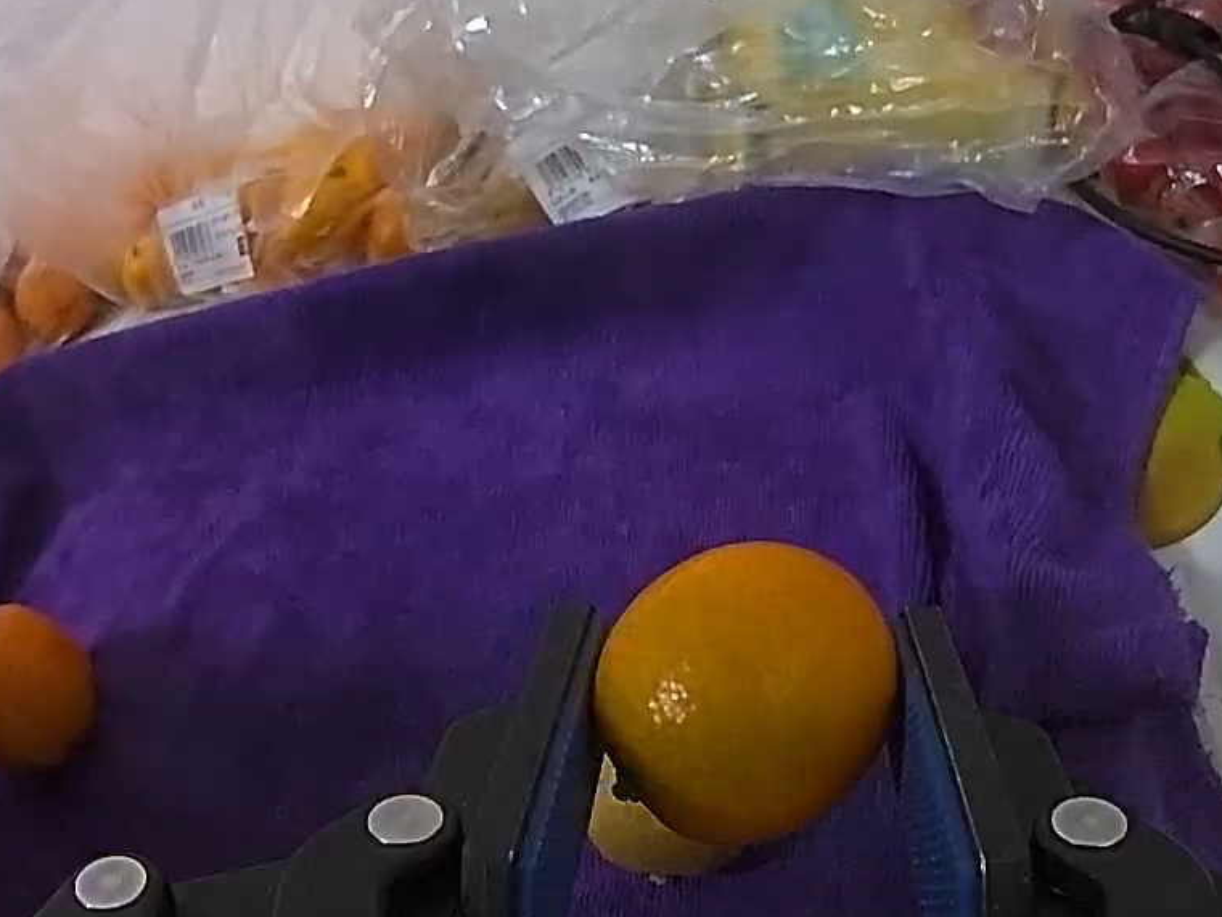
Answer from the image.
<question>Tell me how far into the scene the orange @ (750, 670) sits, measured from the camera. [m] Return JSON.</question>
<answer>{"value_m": 0.098}</answer>
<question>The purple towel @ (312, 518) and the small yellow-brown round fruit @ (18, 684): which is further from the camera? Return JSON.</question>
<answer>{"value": "purple towel"}</answer>
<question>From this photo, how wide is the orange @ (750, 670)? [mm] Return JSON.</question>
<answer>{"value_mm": 31}</answer>
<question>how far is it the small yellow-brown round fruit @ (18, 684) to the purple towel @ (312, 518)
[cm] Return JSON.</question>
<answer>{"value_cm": 9.4}</answer>
